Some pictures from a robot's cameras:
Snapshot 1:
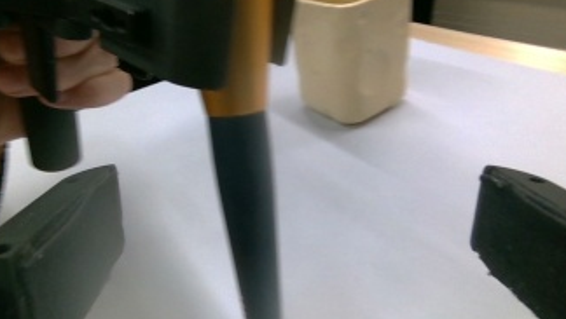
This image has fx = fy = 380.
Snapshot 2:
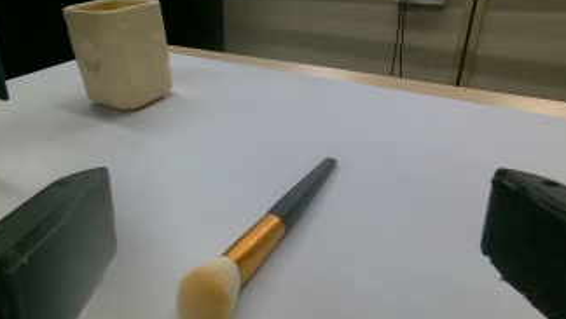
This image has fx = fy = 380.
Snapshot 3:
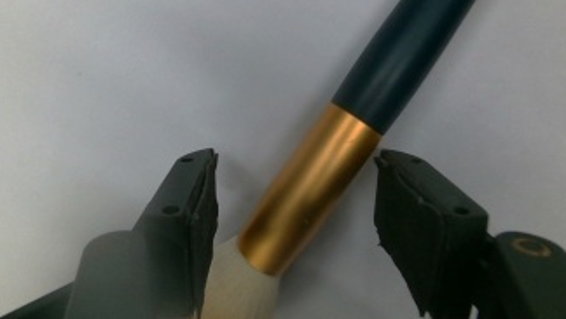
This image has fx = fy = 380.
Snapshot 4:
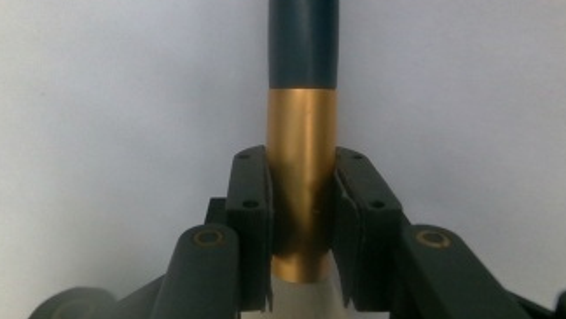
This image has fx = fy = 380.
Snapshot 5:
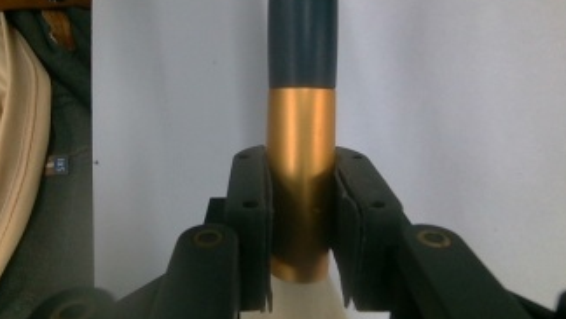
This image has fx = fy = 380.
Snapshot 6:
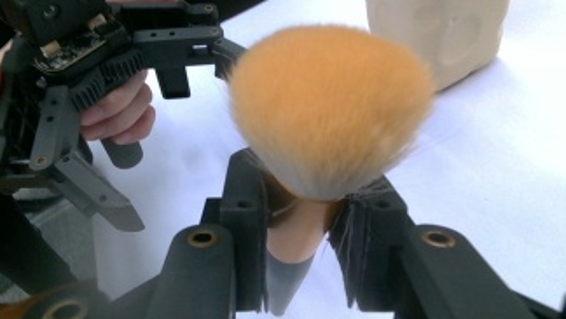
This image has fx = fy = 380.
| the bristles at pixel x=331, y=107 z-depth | 6 centimetres |
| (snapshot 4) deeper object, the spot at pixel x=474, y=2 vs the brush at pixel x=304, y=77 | The spot at pixel x=474, y=2 |
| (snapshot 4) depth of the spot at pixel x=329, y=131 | 8 centimetres |
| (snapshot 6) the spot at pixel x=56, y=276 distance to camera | 48 centimetres |
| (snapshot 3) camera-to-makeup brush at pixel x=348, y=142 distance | 10 centimetres |
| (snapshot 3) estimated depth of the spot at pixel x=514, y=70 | 11 centimetres |
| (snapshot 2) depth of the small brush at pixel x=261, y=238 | 22 centimetres |
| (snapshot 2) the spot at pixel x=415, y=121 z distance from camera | 38 centimetres |
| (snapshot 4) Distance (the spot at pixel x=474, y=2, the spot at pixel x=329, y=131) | 6 centimetres |
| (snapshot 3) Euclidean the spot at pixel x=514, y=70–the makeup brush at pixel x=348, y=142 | 5 centimetres |
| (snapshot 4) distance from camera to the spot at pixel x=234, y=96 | 11 centimetres |
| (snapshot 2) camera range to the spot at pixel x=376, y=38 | 147 centimetres |
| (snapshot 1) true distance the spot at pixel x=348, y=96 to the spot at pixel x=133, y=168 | 20 centimetres |
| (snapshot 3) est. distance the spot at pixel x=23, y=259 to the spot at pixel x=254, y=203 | 8 centimetres |
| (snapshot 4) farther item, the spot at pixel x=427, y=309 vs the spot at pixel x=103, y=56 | The spot at pixel x=103, y=56 |
